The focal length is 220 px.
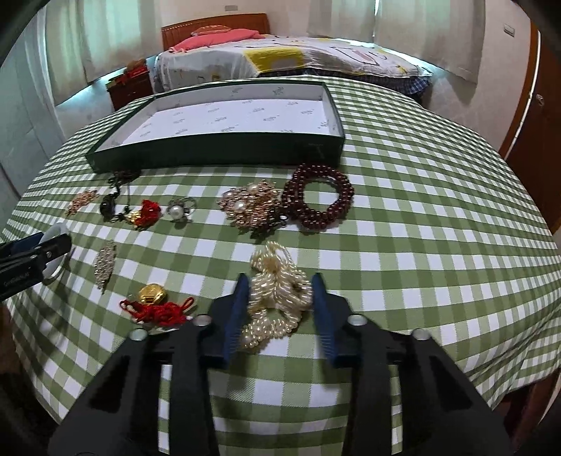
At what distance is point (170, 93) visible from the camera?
12.58 inches

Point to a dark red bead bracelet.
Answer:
(319, 200)

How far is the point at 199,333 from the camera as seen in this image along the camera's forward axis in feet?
0.224

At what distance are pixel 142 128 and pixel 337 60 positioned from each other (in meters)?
0.766

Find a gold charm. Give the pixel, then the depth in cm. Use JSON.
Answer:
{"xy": [154, 299], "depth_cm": 11.5}

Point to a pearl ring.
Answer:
(178, 210)

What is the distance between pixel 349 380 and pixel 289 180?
0.161 m

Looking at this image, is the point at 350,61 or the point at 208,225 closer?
the point at 208,225

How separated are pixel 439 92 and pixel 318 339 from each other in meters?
1.831

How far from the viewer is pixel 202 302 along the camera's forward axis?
0.121 meters

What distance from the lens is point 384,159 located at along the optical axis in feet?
0.705

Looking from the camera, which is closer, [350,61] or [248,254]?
[248,254]

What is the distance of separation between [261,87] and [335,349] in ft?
1.246

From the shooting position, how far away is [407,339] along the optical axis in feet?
0.209

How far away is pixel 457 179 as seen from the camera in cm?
20.2

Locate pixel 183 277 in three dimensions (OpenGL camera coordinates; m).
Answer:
(-0.064, -0.035, -0.132)

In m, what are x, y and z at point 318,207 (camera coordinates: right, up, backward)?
(0.030, 0.015, -0.170)

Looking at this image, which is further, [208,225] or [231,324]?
[208,225]

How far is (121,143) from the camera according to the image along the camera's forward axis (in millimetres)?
264

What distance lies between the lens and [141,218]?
0.153m
